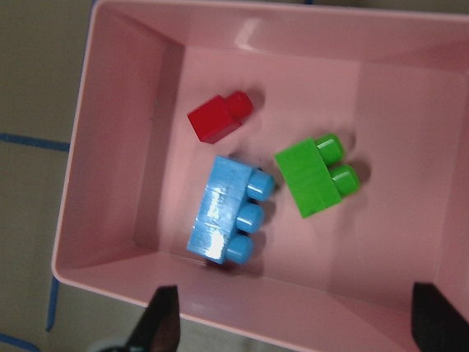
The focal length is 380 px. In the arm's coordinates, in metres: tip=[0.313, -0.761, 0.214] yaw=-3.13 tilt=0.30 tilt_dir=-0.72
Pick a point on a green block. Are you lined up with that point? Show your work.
Green block: at (317, 186)
Where the gripper would land: (329, 233)
Offset right in the image ≈ -0.005 m
Offset up in the image ≈ 0.044 m
Image right, in the arm's axes = (cos(yaw), sin(yaw)) = (cos(-3.13), sin(-3.13)) = (-1.000, -0.012)
Image up, in the arm's axes = (-sin(yaw), cos(yaw)) = (0.012, -1.000)
Move = offset right × image right + offset up × image up = -0.005 × (-1.000, -0.012) + 0.044 × (0.012, -1.000) = (0.006, -0.044) m
Target = tip + move = (0.313, -0.761) + (0.006, -0.044) = (0.319, -0.805) m
Distance to move = √(0.006² + (-0.044)²) = 0.044 m
Lined up (within 0.02 m)? 0.044 ≥ 0.02, so no
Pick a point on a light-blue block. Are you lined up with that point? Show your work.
Light-blue block: at (227, 212)
Where the gripper would land: (329, 233)
Offset right in the image ≈ -0.089 m
Offset up in the image ≈ 0.022 m
Image right, in the arm's axes = (cos(yaw), sin(yaw)) = (cos(-3.13), sin(-3.13)) = (-1.000, -0.012)
Image up, in the arm's axes = (-sin(yaw), cos(yaw)) = (0.012, -1.000)
Move = offset right × image right + offset up × image up = -0.089 × (-1.000, -0.012) + 0.022 × (0.012, -1.000) = (0.089, -0.021) m
Target = tip + move = (0.313, -0.761) + (0.089, -0.021) = (0.402, -0.782) m
Distance to move = √(0.089² + (-0.021)²) = 0.091 m
Lined up (within 0.02 m)? 0.091 ≥ 0.02, so no
